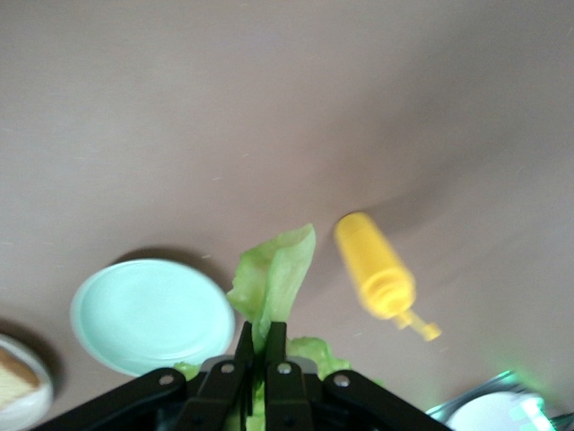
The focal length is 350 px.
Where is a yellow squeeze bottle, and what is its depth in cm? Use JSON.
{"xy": [383, 280], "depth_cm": 31.1}
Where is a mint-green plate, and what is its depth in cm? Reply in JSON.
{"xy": [146, 314], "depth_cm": 46.9}
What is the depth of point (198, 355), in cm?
49.8
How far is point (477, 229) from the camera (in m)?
0.46
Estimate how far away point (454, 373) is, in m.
0.58
